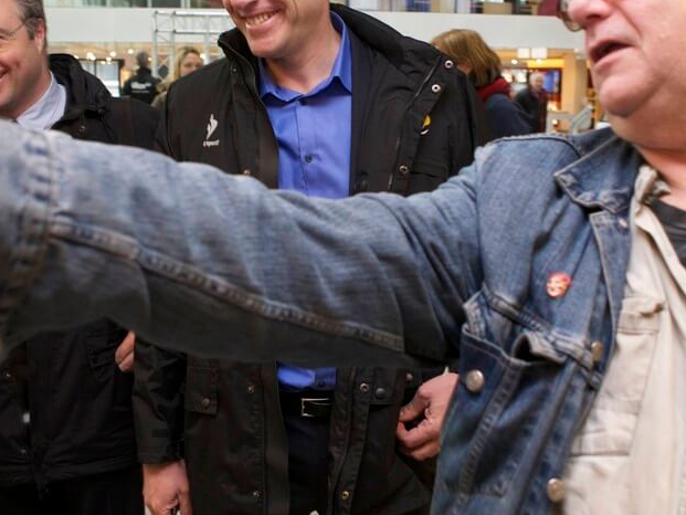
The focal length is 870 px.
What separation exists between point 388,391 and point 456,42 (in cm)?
371

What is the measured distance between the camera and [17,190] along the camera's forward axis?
864mm

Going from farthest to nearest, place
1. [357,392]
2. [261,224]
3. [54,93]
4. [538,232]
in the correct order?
[54,93]
[357,392]
[538,232]
[261,224]

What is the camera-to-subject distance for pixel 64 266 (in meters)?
0.90

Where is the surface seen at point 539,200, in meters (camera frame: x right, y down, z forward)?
(0.29, -0.08, 1.28)

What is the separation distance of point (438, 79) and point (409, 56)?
100 millimetres

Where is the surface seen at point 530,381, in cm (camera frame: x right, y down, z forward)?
(26, 17, 119)

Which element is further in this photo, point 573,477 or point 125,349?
point 125,349

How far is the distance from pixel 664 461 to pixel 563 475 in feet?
0.44

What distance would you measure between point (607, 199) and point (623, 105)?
14cm

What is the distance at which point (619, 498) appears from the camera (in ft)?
3.82

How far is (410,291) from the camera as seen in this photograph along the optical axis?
120 centimetres

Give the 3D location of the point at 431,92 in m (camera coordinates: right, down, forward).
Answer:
(0.22, -0.41, 2.13)

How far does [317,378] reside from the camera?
208 cm

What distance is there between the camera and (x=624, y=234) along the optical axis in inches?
48.5

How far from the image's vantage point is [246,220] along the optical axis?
1042 mm

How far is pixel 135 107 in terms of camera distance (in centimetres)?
251

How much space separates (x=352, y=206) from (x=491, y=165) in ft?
0.87

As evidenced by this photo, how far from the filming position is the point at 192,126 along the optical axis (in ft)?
7.10

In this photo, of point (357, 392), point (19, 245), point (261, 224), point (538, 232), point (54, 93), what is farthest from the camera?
point (54, 93)

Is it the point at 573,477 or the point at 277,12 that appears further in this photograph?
the point at 277,12

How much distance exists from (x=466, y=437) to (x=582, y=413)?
0.55 ft

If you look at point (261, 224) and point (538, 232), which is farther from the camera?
point (538, 232)
